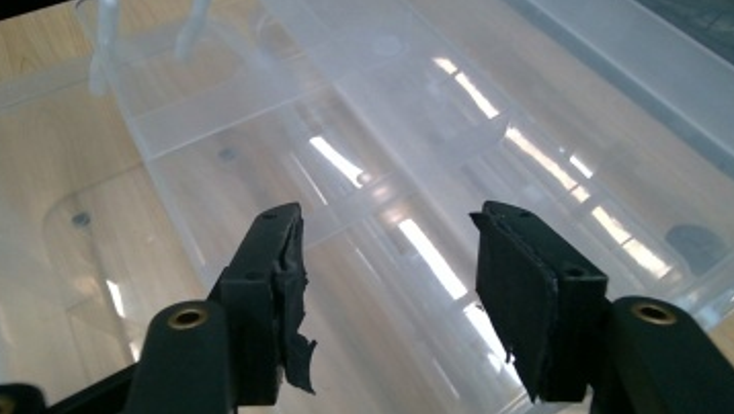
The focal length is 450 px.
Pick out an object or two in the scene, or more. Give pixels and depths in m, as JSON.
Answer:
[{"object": "open lid", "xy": [493, 134], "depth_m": 0.390}]

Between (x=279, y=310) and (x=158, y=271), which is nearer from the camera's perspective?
(x=279, y=310)

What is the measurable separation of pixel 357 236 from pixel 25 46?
0.39m

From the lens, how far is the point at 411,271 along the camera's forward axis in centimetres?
32.2

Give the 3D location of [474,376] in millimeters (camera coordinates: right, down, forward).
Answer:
(69, 108, 287)

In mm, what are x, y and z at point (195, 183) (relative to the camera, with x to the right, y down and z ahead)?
(-137, -19, 353)

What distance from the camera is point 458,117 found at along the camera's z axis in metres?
0.40

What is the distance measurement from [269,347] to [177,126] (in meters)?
0.35

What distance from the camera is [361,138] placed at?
1.254 feet

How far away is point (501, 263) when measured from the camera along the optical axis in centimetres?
9.0

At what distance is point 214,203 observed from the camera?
1.129 ft

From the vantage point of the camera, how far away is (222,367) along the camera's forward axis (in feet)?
0.18

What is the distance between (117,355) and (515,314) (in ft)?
0.93

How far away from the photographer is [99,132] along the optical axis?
1.233 ft

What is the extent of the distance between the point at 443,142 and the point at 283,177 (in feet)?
0.45

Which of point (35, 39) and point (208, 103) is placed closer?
point (208, 103)

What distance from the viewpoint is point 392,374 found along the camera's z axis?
0.28 m
